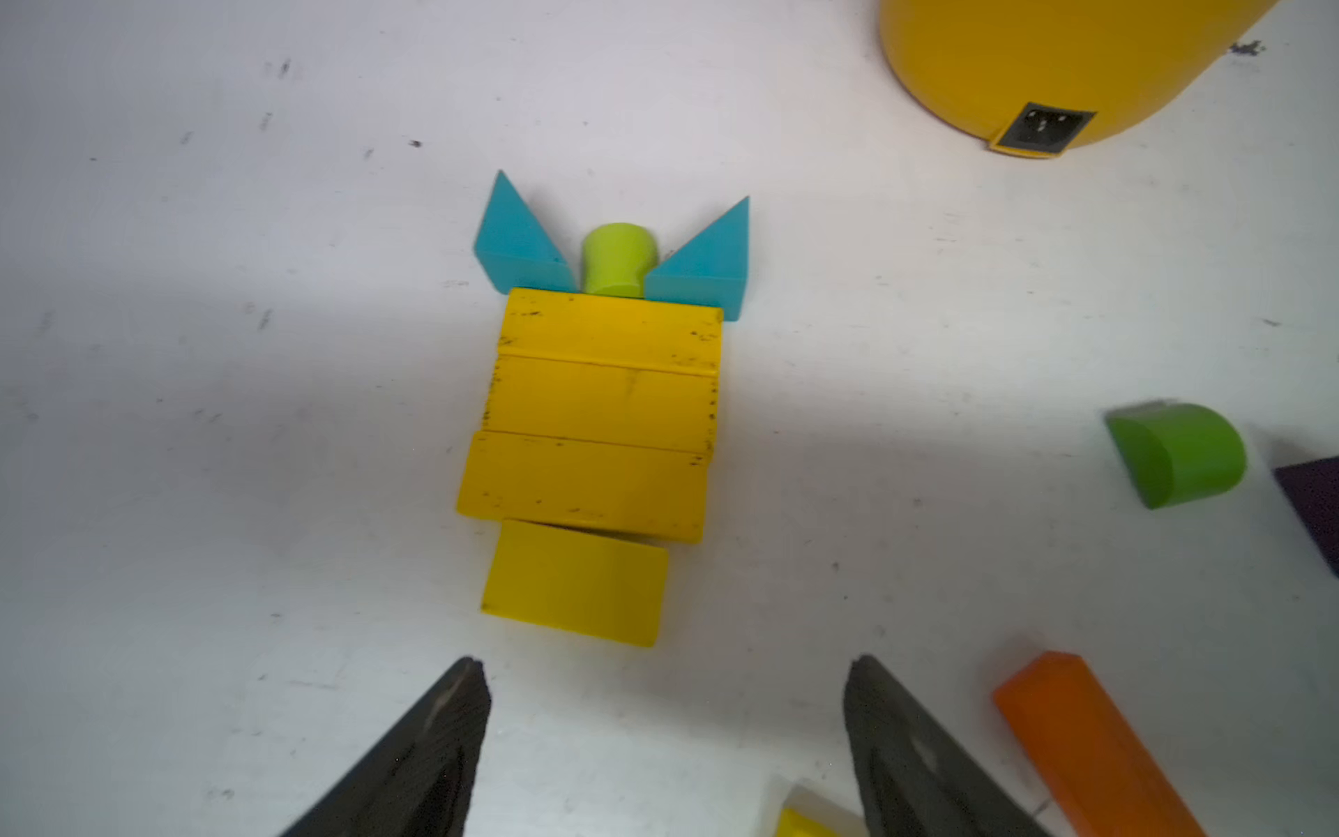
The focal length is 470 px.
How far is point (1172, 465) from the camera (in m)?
0.17
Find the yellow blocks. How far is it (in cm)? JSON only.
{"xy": [602, 405], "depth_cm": 18.1}
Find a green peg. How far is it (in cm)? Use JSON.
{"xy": [617, 257], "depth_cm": 20.0}
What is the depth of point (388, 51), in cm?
26.5
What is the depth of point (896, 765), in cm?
7.6
